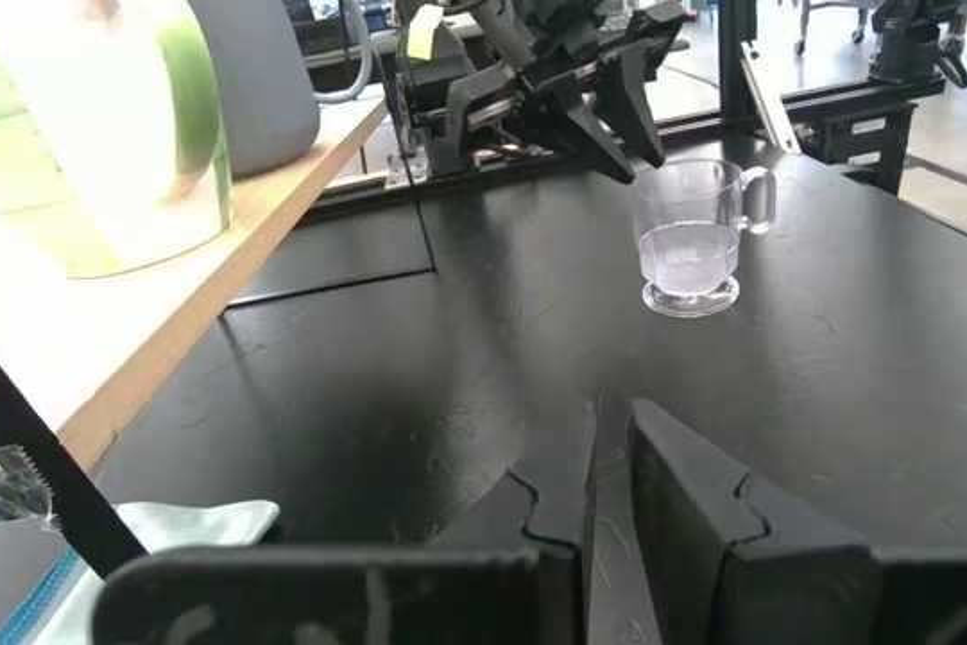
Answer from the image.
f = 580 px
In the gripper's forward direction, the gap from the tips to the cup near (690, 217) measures 25.6 cm.
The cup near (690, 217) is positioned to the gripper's right.
